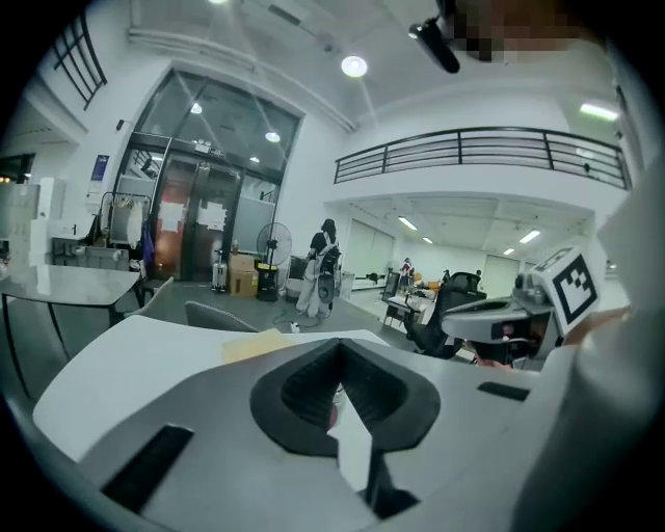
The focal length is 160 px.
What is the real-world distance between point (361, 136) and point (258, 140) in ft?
8.172

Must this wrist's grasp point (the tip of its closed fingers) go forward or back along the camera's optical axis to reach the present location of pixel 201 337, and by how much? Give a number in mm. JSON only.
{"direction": "forward", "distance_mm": 343}

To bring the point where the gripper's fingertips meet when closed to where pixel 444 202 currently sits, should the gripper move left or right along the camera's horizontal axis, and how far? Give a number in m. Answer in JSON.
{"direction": "right", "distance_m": 2.058}

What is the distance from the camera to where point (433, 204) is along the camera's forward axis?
107.40 inches

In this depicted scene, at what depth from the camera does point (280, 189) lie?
332.6cm

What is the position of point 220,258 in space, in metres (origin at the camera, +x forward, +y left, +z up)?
(2.508, 2.098, 0.105)

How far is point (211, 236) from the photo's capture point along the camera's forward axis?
2606mm

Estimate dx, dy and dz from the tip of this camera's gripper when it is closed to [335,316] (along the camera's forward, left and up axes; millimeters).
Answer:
(2589, 8, -881)

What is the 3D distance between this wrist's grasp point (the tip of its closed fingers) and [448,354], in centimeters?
165.5

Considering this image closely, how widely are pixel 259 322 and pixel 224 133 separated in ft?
11.990

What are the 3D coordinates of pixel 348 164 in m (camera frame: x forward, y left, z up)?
(3.515, -0.335, 2.474)

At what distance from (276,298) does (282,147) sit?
343.7 cm

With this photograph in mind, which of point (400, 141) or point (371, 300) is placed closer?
point (400, 141)

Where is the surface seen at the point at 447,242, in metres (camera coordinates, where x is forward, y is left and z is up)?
(4.176, -3.424, 0.651)

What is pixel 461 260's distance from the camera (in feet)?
12.920

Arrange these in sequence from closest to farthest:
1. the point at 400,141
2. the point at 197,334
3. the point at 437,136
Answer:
the point at 197,334 < the point at 437,136 < the point at 400,141

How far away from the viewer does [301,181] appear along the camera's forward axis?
331.9 cm

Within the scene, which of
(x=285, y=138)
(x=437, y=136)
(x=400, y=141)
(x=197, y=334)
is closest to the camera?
(x=197, y=334)

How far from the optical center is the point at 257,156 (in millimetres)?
2807

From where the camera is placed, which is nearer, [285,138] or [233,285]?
[233,285]

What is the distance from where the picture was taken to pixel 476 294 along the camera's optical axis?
1.029 m

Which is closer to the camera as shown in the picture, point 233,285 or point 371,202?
point 233,285

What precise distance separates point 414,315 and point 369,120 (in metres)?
4.538

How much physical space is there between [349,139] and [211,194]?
3667 mm

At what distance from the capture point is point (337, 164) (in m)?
3.777

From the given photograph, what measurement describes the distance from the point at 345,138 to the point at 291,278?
13.368ft

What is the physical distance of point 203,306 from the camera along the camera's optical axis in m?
0.563
